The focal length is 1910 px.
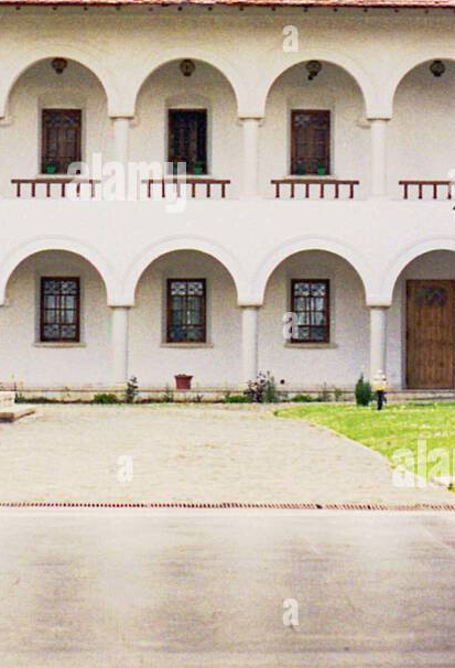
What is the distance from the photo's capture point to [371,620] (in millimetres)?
10144

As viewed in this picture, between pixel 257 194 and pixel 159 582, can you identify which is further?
pixel 257 194

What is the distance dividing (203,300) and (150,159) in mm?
3176

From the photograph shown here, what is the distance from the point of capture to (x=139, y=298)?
40.1 m

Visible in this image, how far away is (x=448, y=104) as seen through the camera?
40010 mm

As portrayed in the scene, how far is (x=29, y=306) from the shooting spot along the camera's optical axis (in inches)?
1573

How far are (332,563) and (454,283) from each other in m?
28.2

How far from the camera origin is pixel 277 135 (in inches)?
1572

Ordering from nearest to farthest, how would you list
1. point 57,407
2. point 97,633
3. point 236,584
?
point 97,633
point 236,584
point 57,407

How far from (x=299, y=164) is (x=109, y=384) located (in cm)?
605

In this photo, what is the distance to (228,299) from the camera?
132ft

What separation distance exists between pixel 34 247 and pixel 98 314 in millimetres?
2172

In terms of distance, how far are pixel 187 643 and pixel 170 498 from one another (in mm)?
7925

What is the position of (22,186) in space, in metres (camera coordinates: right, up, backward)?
(-4.23, 3.03, -39.29)

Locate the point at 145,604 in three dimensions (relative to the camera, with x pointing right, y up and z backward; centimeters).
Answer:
(-45, -147, -1052)

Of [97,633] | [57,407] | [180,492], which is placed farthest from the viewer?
[57,407]

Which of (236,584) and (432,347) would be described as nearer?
(236,584)

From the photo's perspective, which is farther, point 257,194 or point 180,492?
point 257,194

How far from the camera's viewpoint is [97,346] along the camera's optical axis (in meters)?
39.9

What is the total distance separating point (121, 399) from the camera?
38.4m

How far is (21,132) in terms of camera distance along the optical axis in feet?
130

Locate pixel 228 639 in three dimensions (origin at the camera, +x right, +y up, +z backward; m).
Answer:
(0.00, -1.48, -9.38)

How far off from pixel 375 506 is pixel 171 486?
2.72 metres
